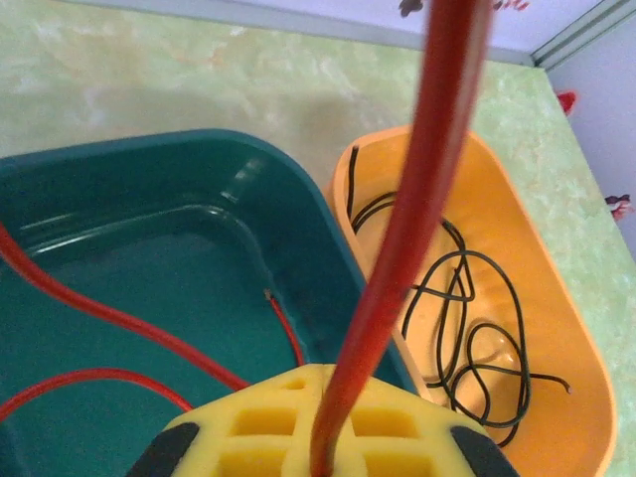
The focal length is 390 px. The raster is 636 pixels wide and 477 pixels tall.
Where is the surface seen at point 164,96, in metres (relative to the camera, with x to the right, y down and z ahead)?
(-0.096, -0.088, 0.242)

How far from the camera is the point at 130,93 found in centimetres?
23.2

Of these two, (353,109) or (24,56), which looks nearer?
(24,56)

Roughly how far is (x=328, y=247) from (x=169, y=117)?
0.434ft

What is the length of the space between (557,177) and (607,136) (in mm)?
171

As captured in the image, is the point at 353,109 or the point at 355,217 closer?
the point at 355,217

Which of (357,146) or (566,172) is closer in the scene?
(357,146)

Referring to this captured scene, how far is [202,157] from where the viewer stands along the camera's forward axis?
181 millimetres

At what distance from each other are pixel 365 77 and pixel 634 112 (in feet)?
1.416

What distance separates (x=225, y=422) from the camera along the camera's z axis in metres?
0.064

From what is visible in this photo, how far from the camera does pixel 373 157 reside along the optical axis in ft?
0.819

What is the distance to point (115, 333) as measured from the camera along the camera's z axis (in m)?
0.186

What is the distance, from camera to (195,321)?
20.6cm

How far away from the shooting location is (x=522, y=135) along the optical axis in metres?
0.456

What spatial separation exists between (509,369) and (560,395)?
0.039 meters

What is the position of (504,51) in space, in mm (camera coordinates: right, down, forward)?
(256, -257, 532)

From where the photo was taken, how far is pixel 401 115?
354mm
